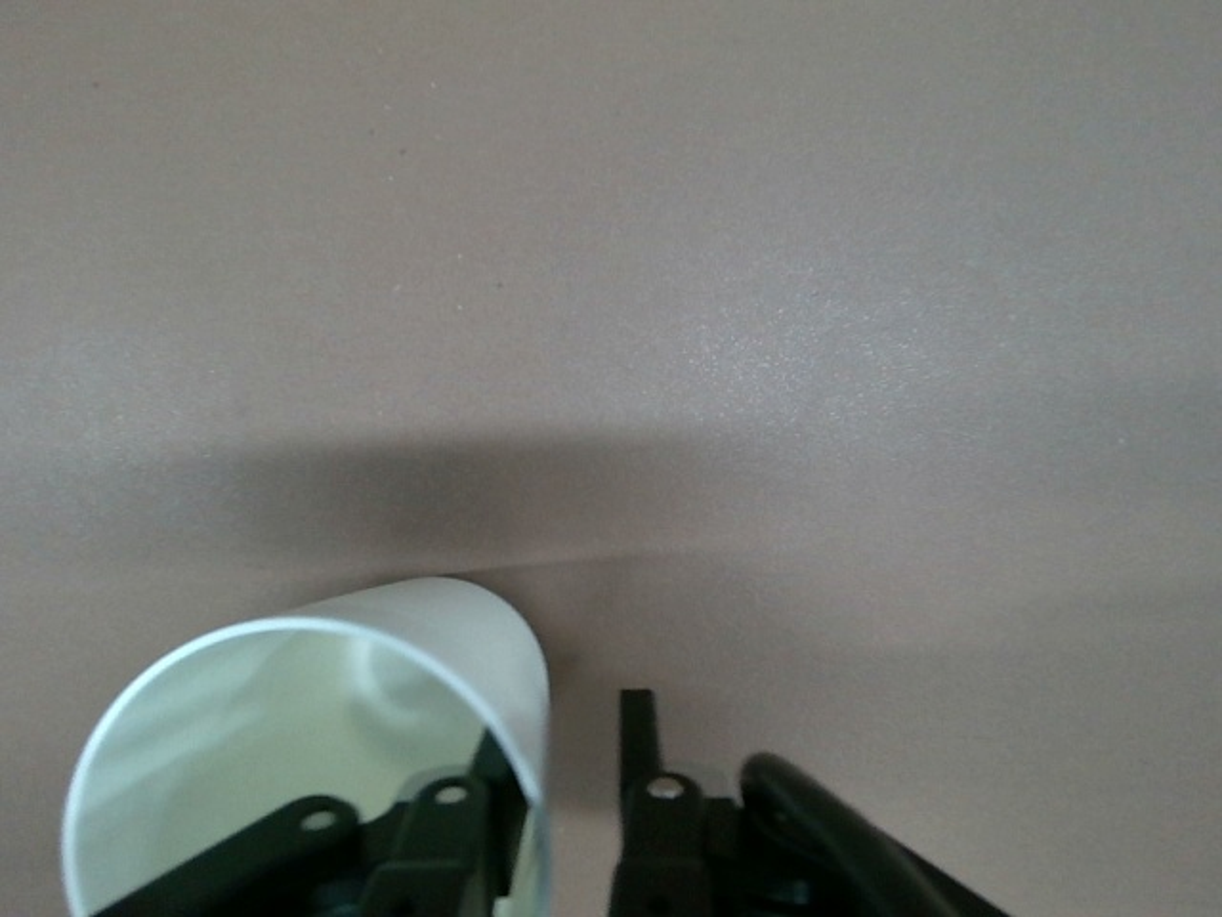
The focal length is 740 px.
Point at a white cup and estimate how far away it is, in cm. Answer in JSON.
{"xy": [350, 696], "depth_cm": 19.0}
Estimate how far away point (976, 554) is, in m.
0.19
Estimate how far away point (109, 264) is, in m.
0.19
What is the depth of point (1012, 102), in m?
0.18
